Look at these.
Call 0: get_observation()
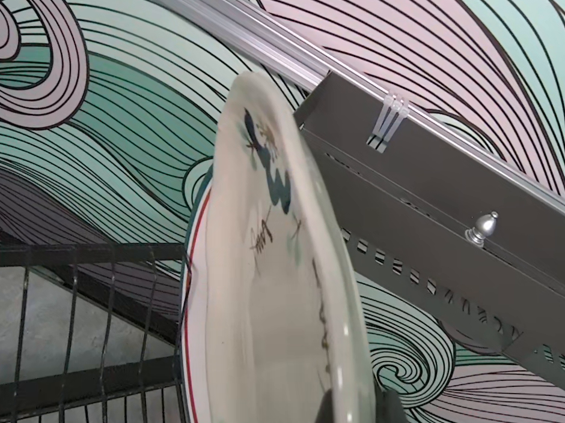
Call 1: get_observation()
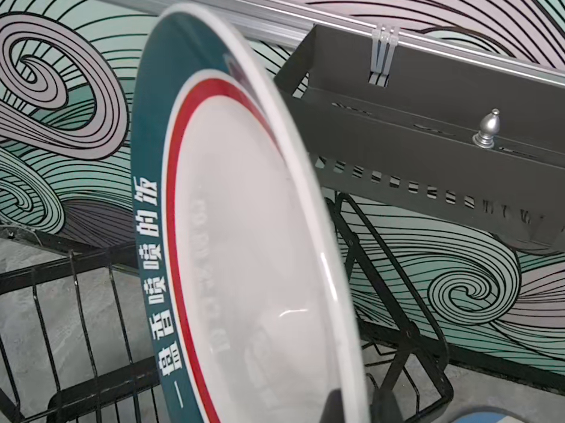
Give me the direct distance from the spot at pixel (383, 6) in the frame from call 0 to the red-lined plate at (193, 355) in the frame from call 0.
As the crow flies, the spot at pixel (383, 6) in the frame from call 0 to the red-lined plate at (193, 355) in the frame from call 0 is 27.6 centimetres.
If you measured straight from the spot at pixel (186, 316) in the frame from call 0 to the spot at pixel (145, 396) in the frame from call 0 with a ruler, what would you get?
The segment joining the spot at pixel (186, 316) in the frame from call 0 and the spot at pixel (145, 396) in the frame from call 0 has a length of 28.3 centimetres.
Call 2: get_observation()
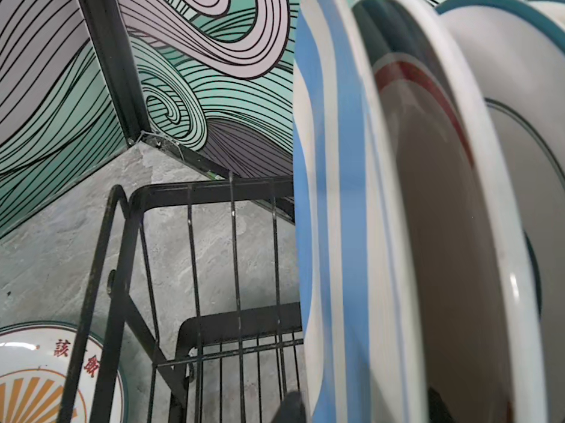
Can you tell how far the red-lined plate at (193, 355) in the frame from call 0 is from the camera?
Along the camera's viewing axis, the red-lined plate at (193, 355) in the frame from call 0 is 23.5 centimetres out.
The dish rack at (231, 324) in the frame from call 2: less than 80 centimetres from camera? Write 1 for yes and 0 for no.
1
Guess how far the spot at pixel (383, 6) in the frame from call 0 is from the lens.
The depth of the spot at pixel (383, 6) in the frame from call 0 is 31.7 centimetres.
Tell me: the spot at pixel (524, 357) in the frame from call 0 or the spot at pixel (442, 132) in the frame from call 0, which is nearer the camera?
Of the spot at pixel (524, 357) in the frame from call 0 and the spot at pixel (442, 132) in the frame from call 0, the camera is closer to the spot at pixel (524, 357) in the frame from call 0.
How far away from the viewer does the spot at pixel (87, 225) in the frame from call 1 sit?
The spot at pixel (87, 225) in the frame from call 1 lies at roughly 67.7 centimetres from the camera.
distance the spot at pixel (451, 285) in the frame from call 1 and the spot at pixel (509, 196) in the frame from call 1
The spot at pixel (451, 285) in the frame from call 1 and the spot at pixel (509, 196) in the frame from call 1 are 32.1 centimetres apart.
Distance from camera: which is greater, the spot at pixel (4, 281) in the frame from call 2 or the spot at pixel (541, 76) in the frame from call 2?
Between the spot at pixel (541, 76) in the frame from call 2 and the spot at pixel (4, 281) in the frame from call 2, the one that lies farther from the camera is the spot at pixel (4, 281) in the frame from call 2.
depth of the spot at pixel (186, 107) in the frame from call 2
The spot at pixel (186, 107) in the frame from call 2 is at a depth of 60.0 centimetres.
